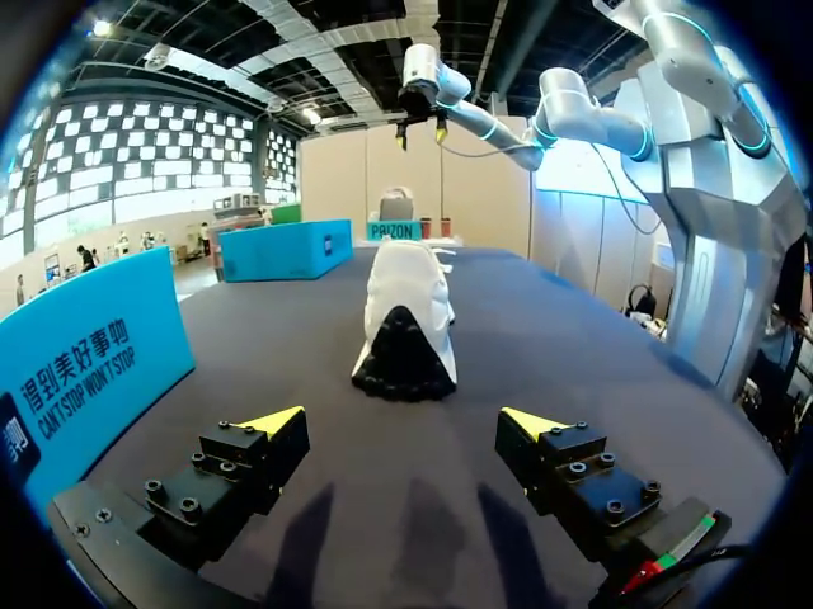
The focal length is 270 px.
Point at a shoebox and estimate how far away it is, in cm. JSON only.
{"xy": [300, 250], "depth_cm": 60.1}
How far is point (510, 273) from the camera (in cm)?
67.7
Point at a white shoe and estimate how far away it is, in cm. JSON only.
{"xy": [404, 362], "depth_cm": 20.0}
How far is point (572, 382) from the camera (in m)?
0.218
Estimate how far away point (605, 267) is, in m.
2.086
